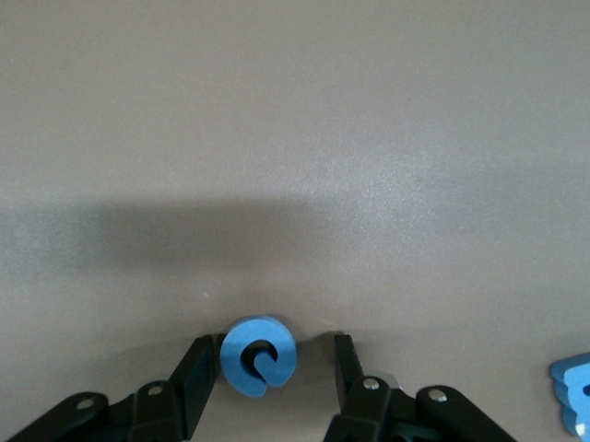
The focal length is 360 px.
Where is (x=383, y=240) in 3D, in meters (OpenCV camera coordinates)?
(0.039, 0.008, 0.159)

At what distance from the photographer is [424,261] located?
0.524 feet

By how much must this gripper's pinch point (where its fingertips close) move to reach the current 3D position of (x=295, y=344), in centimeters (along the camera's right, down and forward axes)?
(1.0, -0.7, -1.0)

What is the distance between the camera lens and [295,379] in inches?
6.17

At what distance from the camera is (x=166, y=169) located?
155 mm

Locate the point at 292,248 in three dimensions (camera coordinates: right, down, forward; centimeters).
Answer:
(-0.2, 1.1, 15.7)

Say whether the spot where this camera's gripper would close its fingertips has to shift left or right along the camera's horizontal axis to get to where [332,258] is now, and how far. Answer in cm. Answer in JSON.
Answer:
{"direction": "right", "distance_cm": 2.6}

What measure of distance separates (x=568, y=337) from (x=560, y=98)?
110mm

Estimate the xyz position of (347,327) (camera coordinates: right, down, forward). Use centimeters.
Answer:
(2.2, 4.6, 15.8)

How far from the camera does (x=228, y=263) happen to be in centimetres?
15.6

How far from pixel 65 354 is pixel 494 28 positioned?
0.24m

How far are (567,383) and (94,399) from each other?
187 mm

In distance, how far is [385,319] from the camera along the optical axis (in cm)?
15.9

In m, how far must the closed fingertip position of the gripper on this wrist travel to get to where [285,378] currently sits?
0.02

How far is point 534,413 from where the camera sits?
16.1 centimetres

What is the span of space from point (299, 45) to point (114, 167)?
9.7 cm

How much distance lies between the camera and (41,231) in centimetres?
15.2

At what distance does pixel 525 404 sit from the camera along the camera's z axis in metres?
0.16

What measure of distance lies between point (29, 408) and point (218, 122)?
0.481ft

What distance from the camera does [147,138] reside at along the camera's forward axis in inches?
6.07

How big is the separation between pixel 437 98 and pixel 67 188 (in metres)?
0.17

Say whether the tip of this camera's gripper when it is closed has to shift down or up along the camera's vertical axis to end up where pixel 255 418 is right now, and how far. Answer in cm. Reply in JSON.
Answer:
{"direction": "down", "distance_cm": 2.6}
